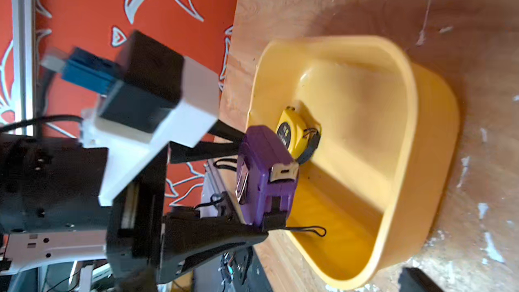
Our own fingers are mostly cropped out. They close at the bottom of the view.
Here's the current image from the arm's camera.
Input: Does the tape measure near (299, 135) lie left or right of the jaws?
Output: right
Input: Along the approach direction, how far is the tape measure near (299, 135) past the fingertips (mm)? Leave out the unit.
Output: 226
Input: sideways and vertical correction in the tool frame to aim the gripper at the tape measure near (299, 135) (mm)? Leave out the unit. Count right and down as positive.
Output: (18, 65)
